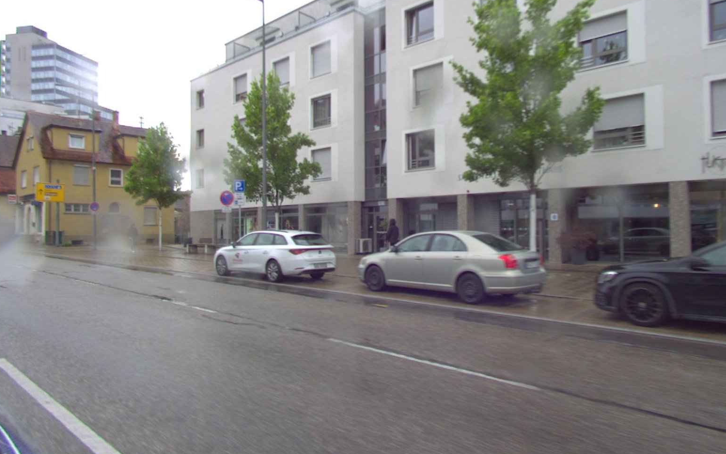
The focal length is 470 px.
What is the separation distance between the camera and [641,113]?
52.1ft

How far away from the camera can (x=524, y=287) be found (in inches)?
351

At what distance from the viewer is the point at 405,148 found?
23.0 meters

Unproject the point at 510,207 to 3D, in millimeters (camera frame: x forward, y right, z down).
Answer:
(20220, 6472, -803)

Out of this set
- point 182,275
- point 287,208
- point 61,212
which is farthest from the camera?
point 61,212

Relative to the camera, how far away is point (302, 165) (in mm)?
22807

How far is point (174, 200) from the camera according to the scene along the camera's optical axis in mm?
32144

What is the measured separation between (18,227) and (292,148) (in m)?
33.5

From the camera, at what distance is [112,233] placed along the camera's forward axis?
4110 cm

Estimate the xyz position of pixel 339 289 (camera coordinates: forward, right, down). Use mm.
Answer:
(11856, -574, 1514)

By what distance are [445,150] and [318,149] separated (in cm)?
884

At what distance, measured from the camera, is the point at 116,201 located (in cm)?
4138

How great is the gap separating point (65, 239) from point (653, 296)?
42301mm

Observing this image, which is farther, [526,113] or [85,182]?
[85,182]

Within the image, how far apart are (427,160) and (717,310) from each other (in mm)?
16382

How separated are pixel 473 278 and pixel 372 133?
56.8 feet

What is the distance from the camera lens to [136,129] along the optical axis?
4696 centimetres

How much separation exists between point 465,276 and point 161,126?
94.7 ft

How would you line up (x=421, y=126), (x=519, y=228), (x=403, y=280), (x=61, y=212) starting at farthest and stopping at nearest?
(x=61, y=212)
(x=421, y=126)
(x=519, y=228)
(x=403, y=280)

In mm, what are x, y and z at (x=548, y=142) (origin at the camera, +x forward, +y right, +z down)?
(14757, 5980, -2656)

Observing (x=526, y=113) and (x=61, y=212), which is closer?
(x=526, y=113)

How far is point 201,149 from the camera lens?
36.6 meters

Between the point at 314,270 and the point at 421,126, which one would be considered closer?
the point at 314,270
